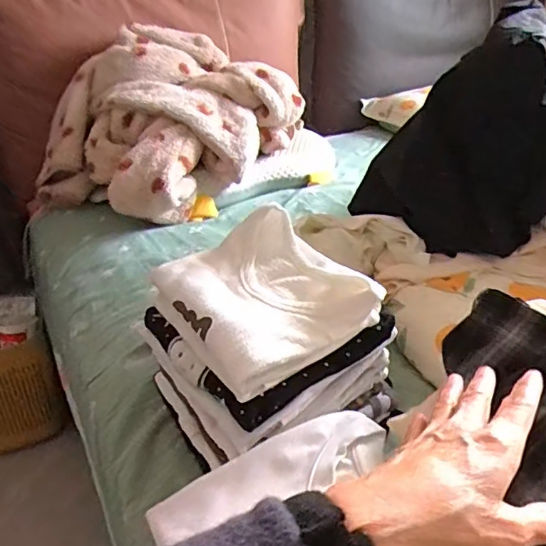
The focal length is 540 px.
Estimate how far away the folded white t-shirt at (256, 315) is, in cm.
52.1
